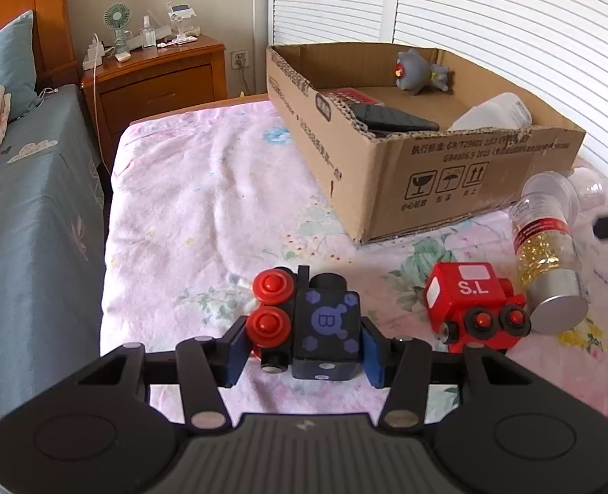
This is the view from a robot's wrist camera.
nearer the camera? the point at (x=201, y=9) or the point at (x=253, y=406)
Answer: The point at (x=253, y=406).
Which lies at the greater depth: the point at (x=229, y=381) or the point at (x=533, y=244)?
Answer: The point at (x=533, y=244).
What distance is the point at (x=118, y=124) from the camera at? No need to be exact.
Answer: Around 87 cm.
